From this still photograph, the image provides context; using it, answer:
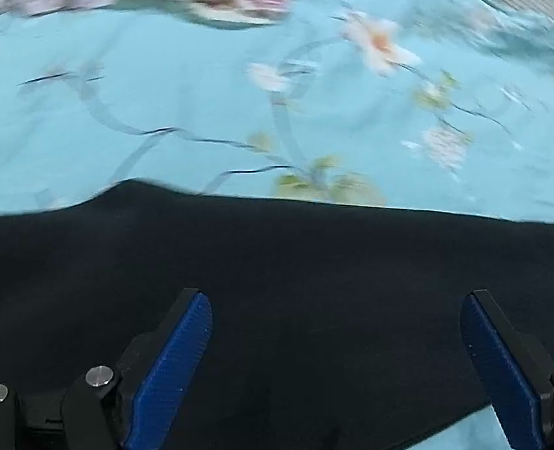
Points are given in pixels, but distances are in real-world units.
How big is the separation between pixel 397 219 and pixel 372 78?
187 millimetres

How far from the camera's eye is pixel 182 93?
274 mm

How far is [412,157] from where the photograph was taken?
12.95 inches

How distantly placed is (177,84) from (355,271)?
0.595 feet

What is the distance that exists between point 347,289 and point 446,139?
22.3cm

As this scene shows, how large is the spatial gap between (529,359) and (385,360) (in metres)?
0.137

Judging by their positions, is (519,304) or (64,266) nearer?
(64,266)

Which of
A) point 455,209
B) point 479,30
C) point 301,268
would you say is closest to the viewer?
point 301,268

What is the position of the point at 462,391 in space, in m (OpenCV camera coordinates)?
(0.105, 0.101, 0.204)

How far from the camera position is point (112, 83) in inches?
10.07

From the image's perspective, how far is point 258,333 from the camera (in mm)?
195

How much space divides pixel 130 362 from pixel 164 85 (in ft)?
0.766

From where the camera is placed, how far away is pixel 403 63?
1.339 ft

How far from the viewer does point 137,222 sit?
8.05 inches

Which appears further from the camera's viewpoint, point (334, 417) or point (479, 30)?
point (479, 30)

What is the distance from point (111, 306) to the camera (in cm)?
17.9

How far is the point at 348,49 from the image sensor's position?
38.2 cm

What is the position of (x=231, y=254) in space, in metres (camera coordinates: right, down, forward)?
(-0.024, 0.015, 0.211)

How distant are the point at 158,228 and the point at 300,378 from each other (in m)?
0.105

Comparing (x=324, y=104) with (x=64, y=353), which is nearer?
(x=64, y=353)

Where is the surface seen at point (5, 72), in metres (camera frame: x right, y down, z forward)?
(-0.201, -0.101, 0.225)

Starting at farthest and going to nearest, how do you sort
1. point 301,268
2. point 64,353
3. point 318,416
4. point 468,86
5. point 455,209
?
point 468,86 > point 455,209 > point 301,268 > point 318,416 > point 64,353

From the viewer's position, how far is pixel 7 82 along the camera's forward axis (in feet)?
0.730
